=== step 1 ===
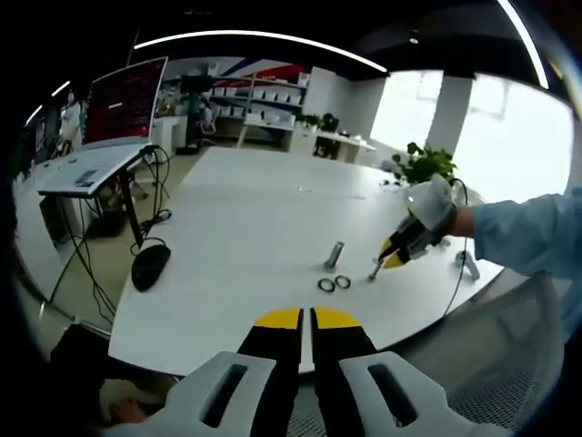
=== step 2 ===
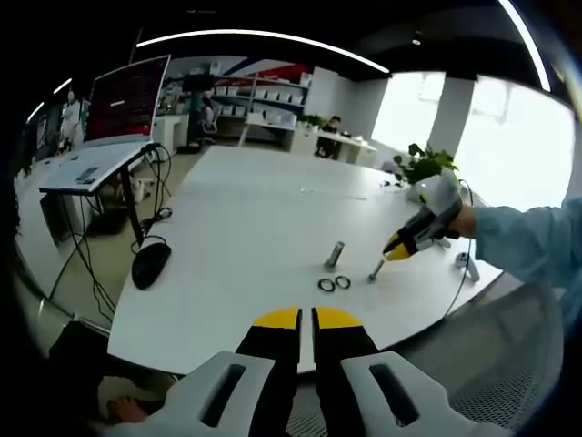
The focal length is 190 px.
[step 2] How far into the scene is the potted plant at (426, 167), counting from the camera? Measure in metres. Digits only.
0.88
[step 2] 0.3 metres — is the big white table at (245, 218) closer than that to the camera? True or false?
False
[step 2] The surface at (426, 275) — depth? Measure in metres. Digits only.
0.44
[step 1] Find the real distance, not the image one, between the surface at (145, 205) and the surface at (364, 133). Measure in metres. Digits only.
4.72
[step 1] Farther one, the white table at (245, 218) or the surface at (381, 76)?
surface at (381, 76)
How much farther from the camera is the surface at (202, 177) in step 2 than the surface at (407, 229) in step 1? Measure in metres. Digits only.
0.31
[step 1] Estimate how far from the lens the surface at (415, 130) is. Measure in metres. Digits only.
2.72
